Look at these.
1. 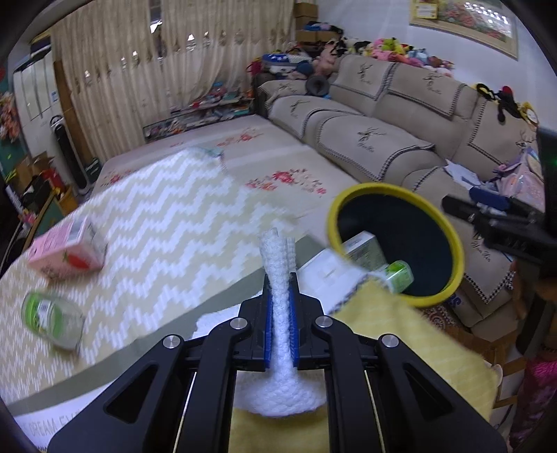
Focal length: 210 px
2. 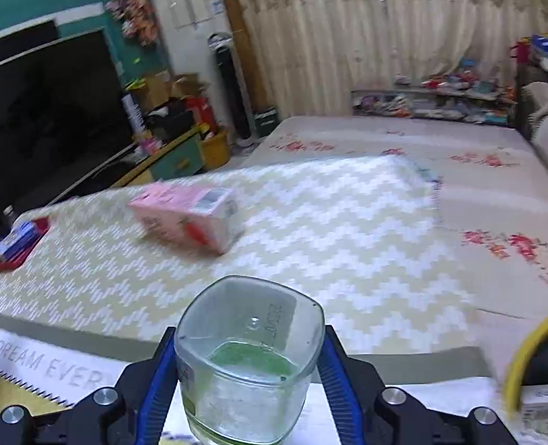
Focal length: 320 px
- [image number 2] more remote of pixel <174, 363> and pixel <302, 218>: Pixel <302, 218>
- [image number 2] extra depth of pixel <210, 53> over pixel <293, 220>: 1905 millimeters
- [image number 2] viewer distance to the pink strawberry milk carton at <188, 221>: 298 millimeters
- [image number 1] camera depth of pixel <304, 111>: 1429 millimeters
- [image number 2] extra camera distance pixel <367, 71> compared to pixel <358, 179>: 2124 millimeters
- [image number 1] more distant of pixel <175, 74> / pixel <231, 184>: Pixel <175, 74>
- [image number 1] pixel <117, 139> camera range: 1877 millimeters
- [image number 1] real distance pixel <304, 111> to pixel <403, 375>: 1679 millimeters
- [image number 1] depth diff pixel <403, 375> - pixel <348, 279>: -131 millimeters
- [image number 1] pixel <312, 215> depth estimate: 989 millimeters
